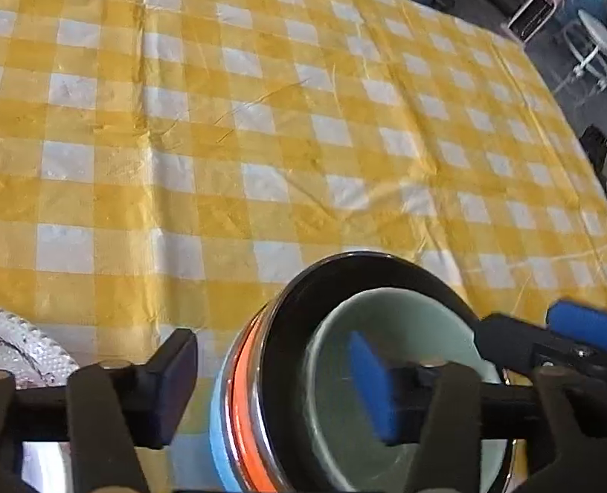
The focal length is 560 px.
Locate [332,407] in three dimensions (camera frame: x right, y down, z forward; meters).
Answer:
(0.011, 0.058, 0.193)

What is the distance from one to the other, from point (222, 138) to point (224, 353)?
0.149 metres

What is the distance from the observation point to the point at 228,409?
0.656ft

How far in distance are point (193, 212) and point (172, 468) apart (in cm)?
15.0

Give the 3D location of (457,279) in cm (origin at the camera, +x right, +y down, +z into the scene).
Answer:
(11.5, 2.5, 40.5)

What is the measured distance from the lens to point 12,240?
0.262 m

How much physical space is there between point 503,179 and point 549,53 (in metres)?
1.812

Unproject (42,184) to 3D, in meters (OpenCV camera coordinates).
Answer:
(-0.145, -0.033, 0.285)

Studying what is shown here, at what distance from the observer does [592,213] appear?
0.569 m

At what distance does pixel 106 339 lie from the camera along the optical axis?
10.36 inches

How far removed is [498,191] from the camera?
0.491m

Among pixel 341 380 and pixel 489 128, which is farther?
pixel 489 128

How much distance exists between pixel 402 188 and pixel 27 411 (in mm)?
367

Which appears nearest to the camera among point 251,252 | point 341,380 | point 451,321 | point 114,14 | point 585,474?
point 585,474

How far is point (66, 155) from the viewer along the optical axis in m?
0.302

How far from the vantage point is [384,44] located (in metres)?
0.524

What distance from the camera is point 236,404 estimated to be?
0.195m

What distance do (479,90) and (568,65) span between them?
179.7 cm

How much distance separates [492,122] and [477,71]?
87 millimetres

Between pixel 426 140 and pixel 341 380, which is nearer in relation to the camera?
pixel 341 380

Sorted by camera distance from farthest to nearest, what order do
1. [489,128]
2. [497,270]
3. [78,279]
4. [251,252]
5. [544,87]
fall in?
[544,87] → [489,128] → [497,270] → [251,252] → [78,279]

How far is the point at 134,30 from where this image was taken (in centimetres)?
37.5

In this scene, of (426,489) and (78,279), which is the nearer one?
(426,489)
